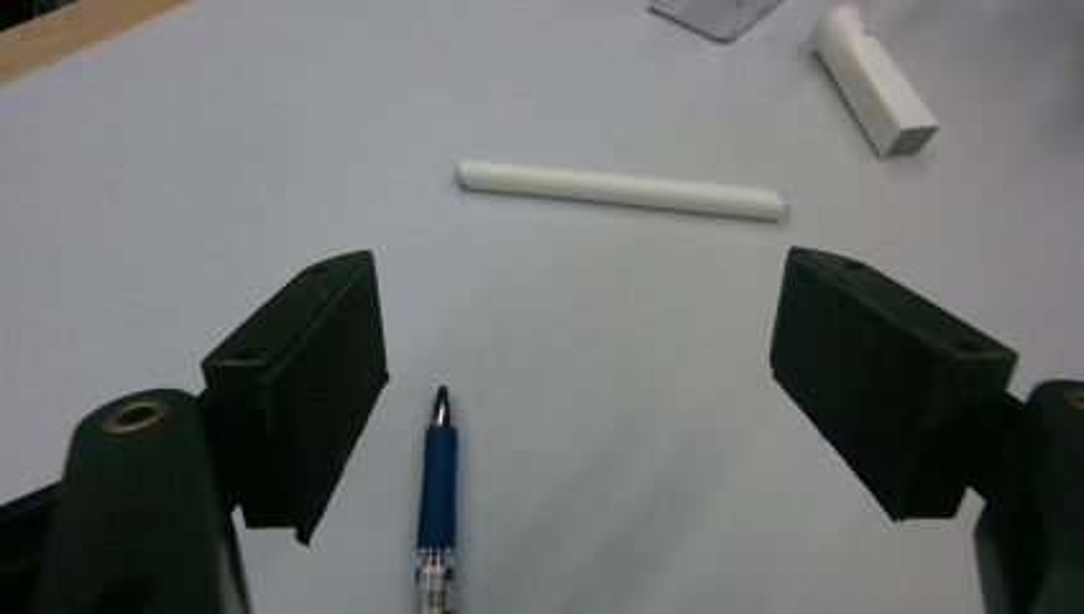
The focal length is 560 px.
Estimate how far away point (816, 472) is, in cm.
18.8
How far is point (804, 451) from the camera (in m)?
0.19
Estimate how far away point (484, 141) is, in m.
0.28
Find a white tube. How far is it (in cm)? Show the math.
Position in the image: (712, 198)
Edge pixels: (458, 173), (788, 206)
Apparent span = √((788 - 458)² + (206 - 173)²) = 332 px
True span ≈ 14.6 cm
Depth = focal length · true span / apparent span = 560 · 14.6 / 332 = 24.6 cm
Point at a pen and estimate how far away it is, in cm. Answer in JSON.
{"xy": [435, 576], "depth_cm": 16.9}
